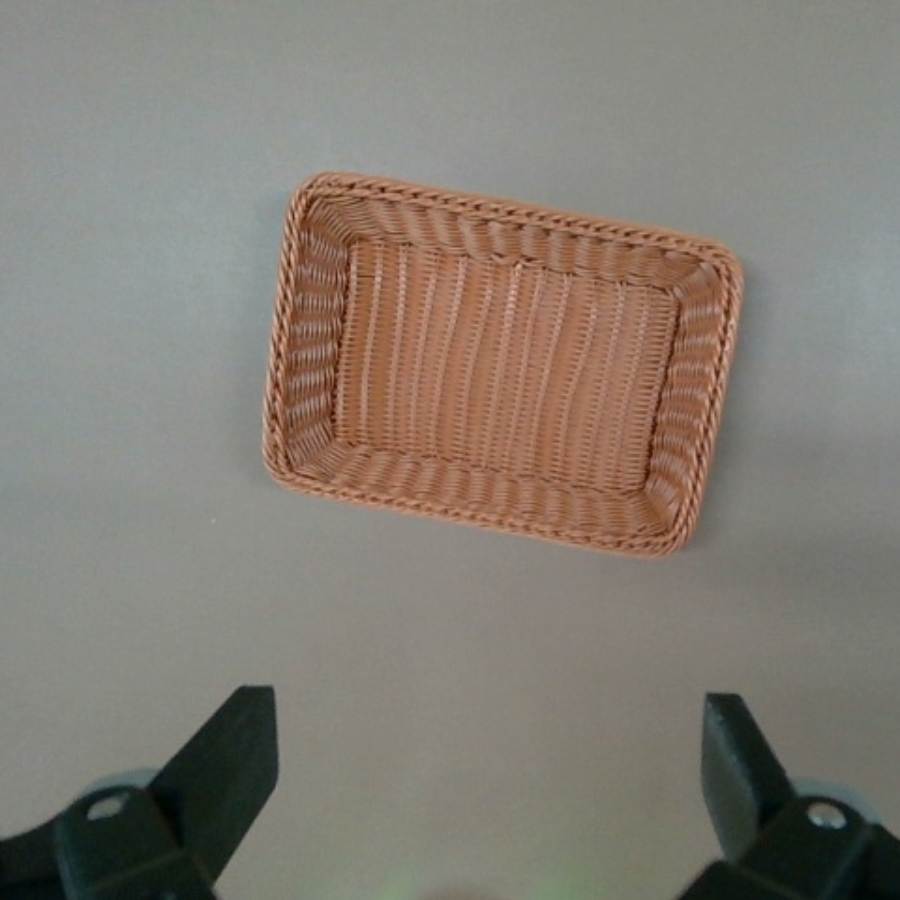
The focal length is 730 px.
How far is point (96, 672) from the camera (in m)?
0.660
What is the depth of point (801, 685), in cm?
64.1
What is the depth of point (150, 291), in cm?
60.7
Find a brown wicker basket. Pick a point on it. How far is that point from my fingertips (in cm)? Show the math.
Where the fingertips would meet: pixel (490, 732), depth: about 16.4 cm
Brown wicker basket: pixel (495, 364), depth: about 60.5 cm
Ahead = object depth - fingertip depth = 60.5 - 16.4 = 44.1 cm
Right of the fingertips: about -2.3 cm
Down from the fingertips: about -14.0 cm
Straight-line distance = sqrt(ahead^2 + right^2 + down^2) = sqrt(44.1^2 + (-2.3)^2 + (-14.0)^2) = 46.3 cm
